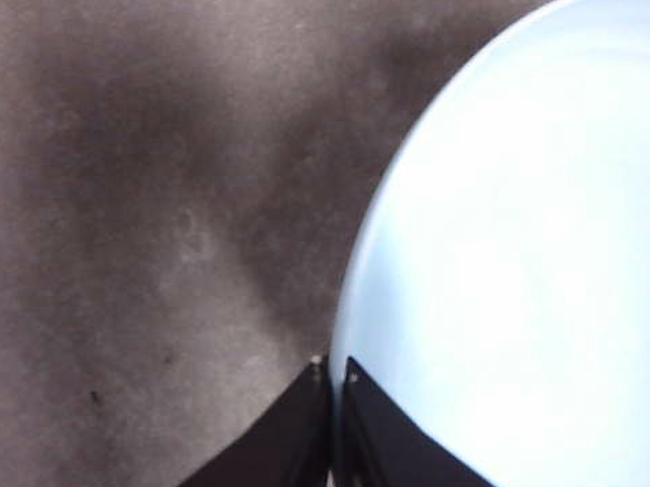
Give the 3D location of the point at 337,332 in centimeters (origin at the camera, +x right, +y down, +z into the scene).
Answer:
(0.3, 1.8, 12.7)

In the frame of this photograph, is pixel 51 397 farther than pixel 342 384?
Yes

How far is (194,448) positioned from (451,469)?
17.3cm

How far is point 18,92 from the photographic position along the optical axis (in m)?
0.254

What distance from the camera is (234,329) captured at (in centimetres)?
24.8

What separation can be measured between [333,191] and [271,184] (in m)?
0.027

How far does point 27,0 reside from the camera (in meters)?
0.263

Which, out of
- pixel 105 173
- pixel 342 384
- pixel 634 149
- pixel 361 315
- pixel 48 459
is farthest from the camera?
pixel 105 173

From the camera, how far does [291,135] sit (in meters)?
0.267

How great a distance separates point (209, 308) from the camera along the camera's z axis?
248 millimetres

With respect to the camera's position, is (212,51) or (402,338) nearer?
(402,338)

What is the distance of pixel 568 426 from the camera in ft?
0.625

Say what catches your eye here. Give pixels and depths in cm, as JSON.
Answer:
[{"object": "plate", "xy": [570, 239], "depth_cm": 19.0}]

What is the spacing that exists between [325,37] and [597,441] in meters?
0.197

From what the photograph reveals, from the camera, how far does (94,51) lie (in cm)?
26.3

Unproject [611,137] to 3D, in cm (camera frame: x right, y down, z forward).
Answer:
(8.7, -3.3, 19.0)

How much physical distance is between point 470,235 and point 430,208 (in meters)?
0.017

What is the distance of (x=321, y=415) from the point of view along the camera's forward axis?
0.357 ft
